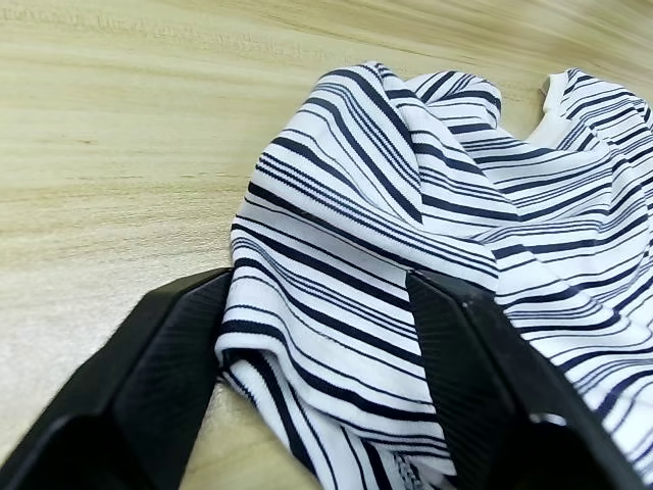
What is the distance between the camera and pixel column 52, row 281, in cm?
I'd say 8.9 centimeters.
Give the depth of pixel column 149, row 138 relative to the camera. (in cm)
Maybe 11.5 centimeters.
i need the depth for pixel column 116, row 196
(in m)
Its depth is about 0.104 meters.
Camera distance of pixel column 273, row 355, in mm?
87 millimeters or so.
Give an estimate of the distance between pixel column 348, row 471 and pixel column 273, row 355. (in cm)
They're about 3.9 centimeters apart.
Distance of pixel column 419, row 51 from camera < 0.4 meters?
Yes
